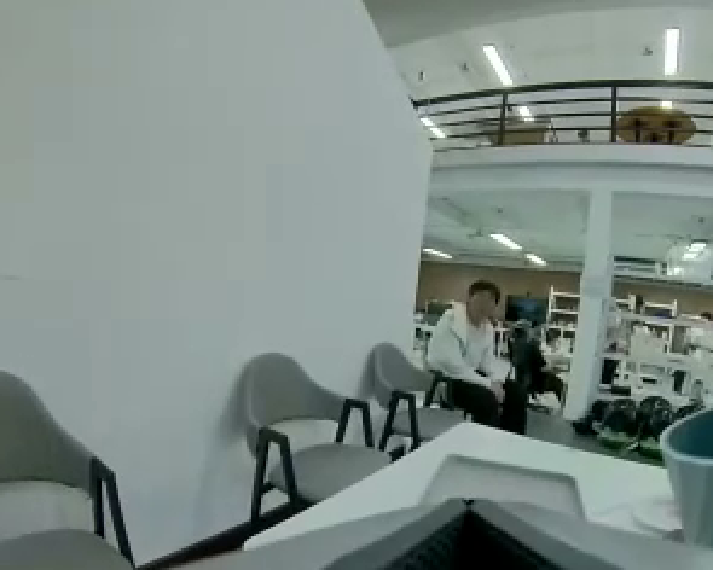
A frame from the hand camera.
[request] Please give distance of the surface at (557, 136) from the surface at (453, 66). A rough figure will do.
[reply] Around 3.3 meters
[request] At what distance from the camera does the surface at (225, 307) appear? A rough figure will do.
[reply] Around 1.3 meters
[request] Is the surface at (598, 170) in front of the surface at (557, 136), as seen from the camera? Return a boolean.
[reply] True
